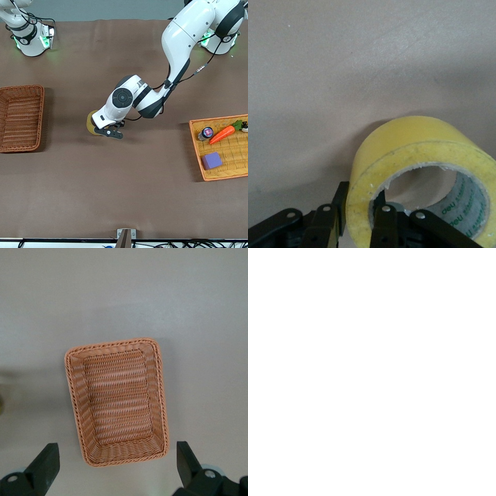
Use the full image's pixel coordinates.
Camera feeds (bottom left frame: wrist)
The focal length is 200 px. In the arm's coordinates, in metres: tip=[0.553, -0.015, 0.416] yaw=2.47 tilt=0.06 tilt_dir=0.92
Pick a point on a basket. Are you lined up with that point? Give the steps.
Basket: at (115, 408)
Where the gripper would land: (125, 369)
Error right in the image ≈ -0.031 m
Error up in the image ≈ -0.120 m
Image right, in the arm's axes = (cos(yaw), sin(yaw)) = (cos(2.47), sin(2.47)) = (-0.783, 0.622)
Image up, in the arm's axes = (-sin(yaw), cos(yaw)) = (-0.622, -0.783)
Move = error right * image right + error up * image up = -0.031 * (-0.783, 0.622) + (-0.120) * (-0.622, -0.783) = (0.099, 0.075) m
Target = tip + move = (0.553, -0.015) + (0.099, 0.075) = (0.652, 0.060) m
Length of the move = sqrt(0.099^2 + 0.075^2) = 0.124 m
Lined up (within 0.02 m)? 0.124 >= 0.02, so no
